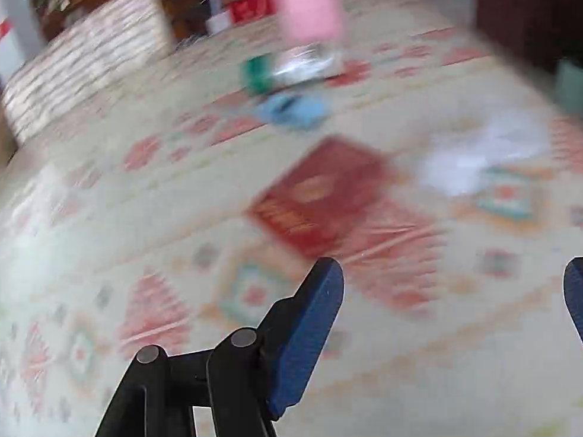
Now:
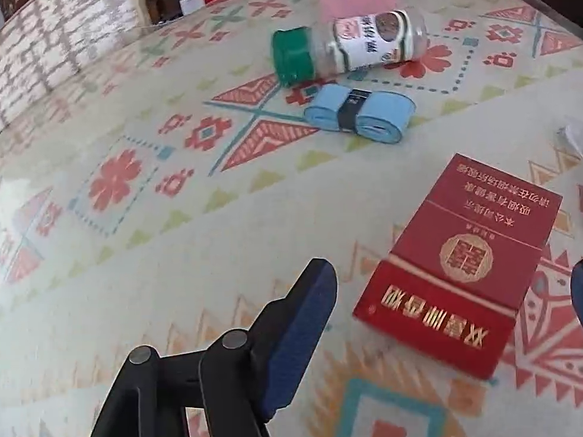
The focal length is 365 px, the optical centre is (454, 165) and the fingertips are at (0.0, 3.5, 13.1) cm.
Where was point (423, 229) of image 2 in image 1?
[294, 173]
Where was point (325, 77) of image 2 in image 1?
[282, 88]
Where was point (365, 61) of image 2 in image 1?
[306, 77]
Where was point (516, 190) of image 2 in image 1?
[361, 153]
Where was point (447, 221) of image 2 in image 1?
[309, 169]
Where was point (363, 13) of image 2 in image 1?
[313, 42]
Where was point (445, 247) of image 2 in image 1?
[302, 182]
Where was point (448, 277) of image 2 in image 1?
[295, 198]
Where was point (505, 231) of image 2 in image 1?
[341, 176]
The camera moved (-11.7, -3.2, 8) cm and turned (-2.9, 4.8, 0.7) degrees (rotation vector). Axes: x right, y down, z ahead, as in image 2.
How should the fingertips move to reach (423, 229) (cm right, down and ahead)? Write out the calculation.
Match in image 1: (294, 173)
Lens distortion: too large to triangulate
Estimated depth ≈ 14.8 cm
Right of the camera = (x - centre x) * depth / focal length = (423 - 454) * 14.8 / 365 = -1.3 cm
Down from the camera = (y - centre y) * depth / focal length = (229 - 165) * 14.8 / 365 = 2.6 cm
Offset = (right, down, depth) - fingertips = (-1.3, 2.6, 14.8) - (0.0, 3.5, 13.1) = (-1.3, -0.9, 1.7) cm
Is that point where the fingertips would close? no
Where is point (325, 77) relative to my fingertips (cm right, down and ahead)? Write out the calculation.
Match in image 1: (282, 88)
Lens distortion: too large to triangulate
Estimated depth ≈ 22.8 cm
Right of the camera ≈ -8.6 cm
Down from the camera ≈ -5.9 cm
Offset = (right, down, depth) - fingertips = (-8.6, -5.9, 22.8) - (0.0, 3.5, 13.1) = (-8.6, -9.4, 9.7) cm
Is that point where the fingertips would close? no
